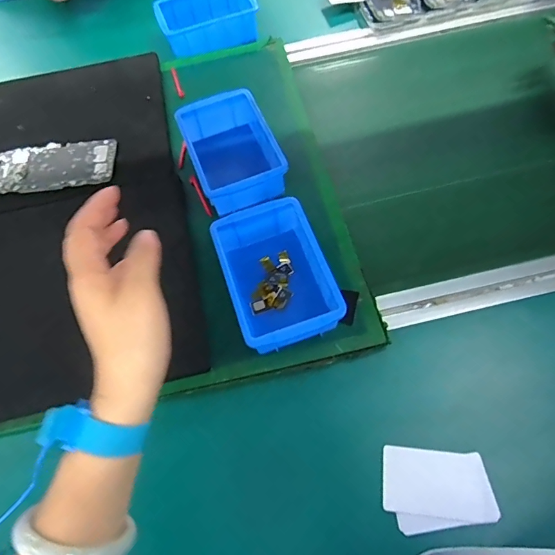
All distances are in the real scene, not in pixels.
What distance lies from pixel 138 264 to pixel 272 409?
209 mm

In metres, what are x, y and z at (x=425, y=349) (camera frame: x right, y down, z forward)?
(0.151, 0.074, 0.439)

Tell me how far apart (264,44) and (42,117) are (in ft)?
1.125

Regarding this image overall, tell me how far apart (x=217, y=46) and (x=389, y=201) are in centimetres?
39.5

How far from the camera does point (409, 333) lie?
1.455 feet

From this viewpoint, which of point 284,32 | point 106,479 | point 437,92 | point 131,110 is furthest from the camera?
point 284,32

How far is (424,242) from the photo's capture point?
49.2 cm

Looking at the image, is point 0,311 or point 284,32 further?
point 284,32

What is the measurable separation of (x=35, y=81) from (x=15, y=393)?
47.1 centimetres

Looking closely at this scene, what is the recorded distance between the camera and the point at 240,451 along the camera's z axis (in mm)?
408

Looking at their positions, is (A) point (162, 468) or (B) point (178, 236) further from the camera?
(B) point (178, 236)

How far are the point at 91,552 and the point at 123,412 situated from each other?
8.6 centimetres

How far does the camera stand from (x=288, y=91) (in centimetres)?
65.7

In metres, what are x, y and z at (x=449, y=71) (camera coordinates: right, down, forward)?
(0.288, -0.345, 0.723)

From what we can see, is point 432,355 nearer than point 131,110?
Yes

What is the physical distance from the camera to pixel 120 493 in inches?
11.47

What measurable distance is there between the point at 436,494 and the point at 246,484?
169mm

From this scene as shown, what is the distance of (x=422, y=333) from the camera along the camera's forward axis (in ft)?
1.459

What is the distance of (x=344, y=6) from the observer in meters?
0.699

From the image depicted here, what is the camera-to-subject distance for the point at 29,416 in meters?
0.440

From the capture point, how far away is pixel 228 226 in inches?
18.27

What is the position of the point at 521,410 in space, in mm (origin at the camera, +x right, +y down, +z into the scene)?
(237, 129, 420)

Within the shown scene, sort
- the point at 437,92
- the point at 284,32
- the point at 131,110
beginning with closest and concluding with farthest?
1. the point at 131,110
2. the point at 437,92
3. the point at 284,32
